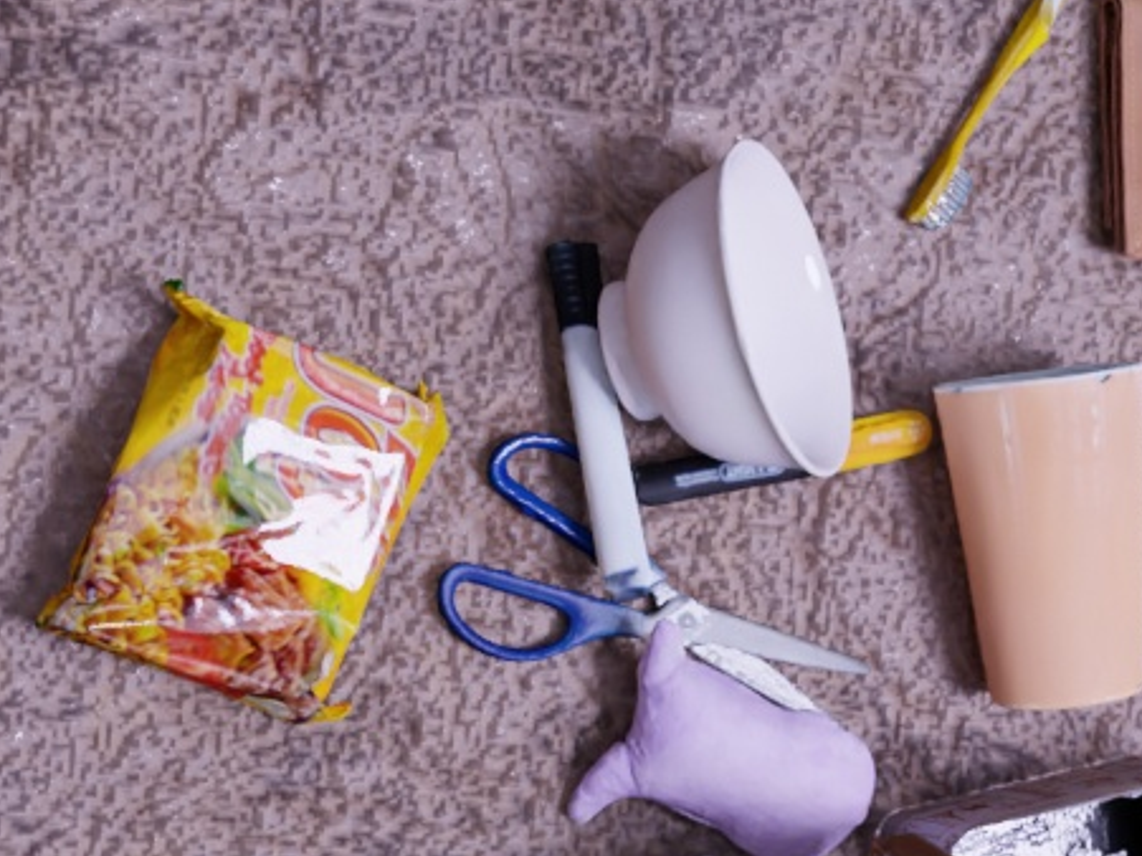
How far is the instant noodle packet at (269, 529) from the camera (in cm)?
78.6
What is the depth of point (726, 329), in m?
0.783
